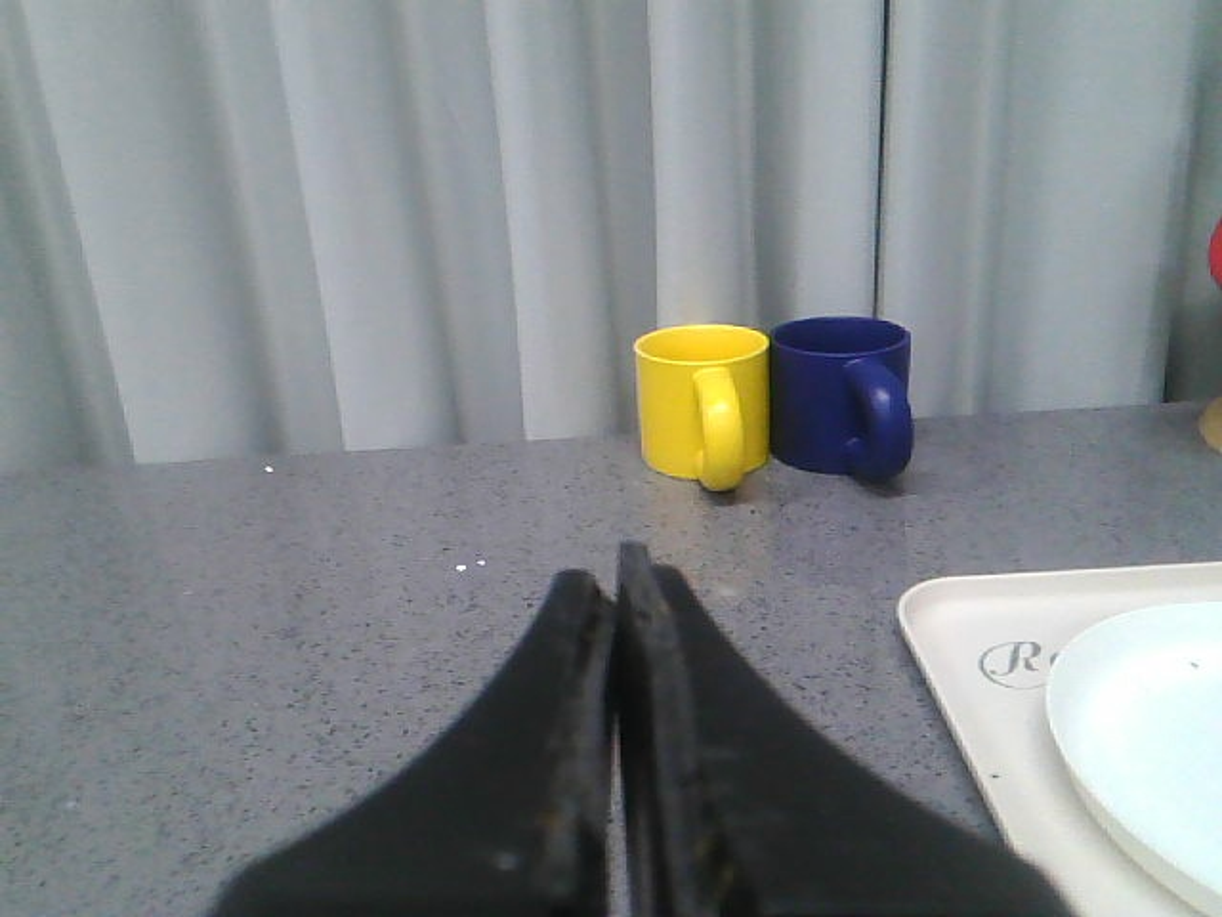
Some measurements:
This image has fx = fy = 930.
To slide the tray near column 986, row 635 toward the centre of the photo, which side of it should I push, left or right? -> right
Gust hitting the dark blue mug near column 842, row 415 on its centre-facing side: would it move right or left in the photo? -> right
